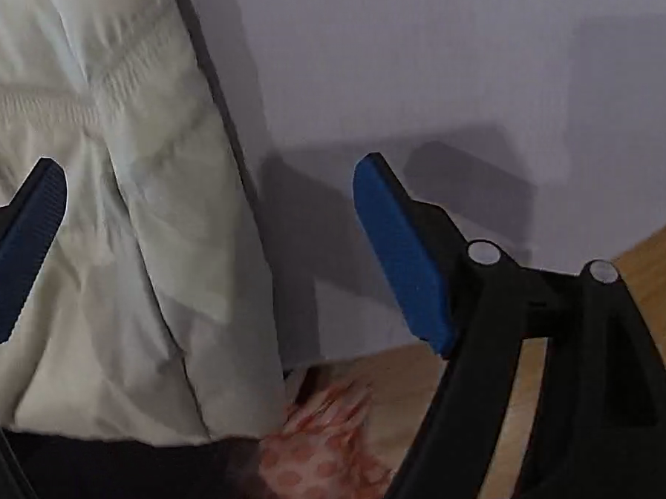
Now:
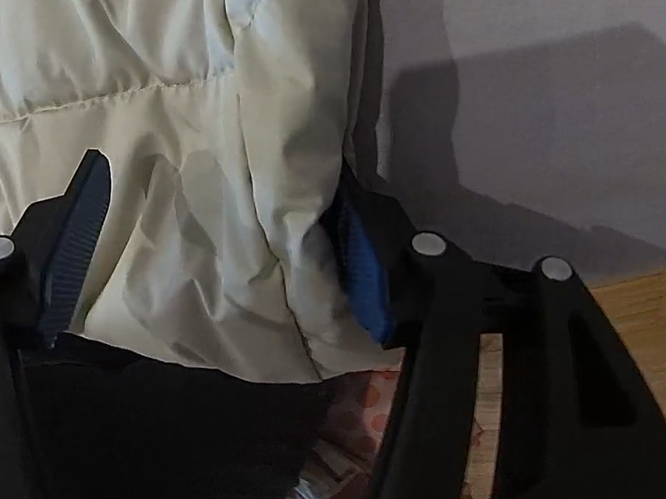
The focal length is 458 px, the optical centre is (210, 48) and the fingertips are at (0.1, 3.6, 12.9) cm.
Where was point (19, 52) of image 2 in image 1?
out of view
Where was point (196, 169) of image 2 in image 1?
[99, 292]
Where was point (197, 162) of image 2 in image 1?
[99, 286]
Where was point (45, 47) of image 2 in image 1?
out of view
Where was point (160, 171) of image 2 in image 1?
[66, 295]
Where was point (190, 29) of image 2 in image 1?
[82, 190]
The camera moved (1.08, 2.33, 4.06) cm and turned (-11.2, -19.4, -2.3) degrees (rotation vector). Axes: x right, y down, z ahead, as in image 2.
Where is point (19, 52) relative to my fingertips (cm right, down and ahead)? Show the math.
Match in image 1: out of view, so can't triangulate
Depth: about 15.4 cm
Right of the camera: about -6.9 cm
Down from the camera: about 0.1 cm
Offset = (right, down, depth) - fingertips = (-6.9, 0.1, 15.4) - (0.1, 3.6, 12.9) = (-7.0, -3.5, 2.5) cm
Between the fingers? no
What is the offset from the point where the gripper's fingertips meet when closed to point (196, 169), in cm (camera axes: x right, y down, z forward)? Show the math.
Match in image 1: (99, 292)
Lens distortion: too large to triangulate
Depth: about 11.4 cm
Right of the camera = (x - centre x) * depth / focal length = (196 - 210) * 11.4 / 458 = -0.3 cm
Down from the camera = (y - centre y) * depth / focal length = (169 - 48) * 11.4 / 458 = 3.0 cm
Offset = (right, down, depth) - fingertips = (-0.3, 3.0, 11.4) - (0.1, 3.6, 12.9) = (-0.4, -0.6, -1.5) cm
Between the fingers? yes
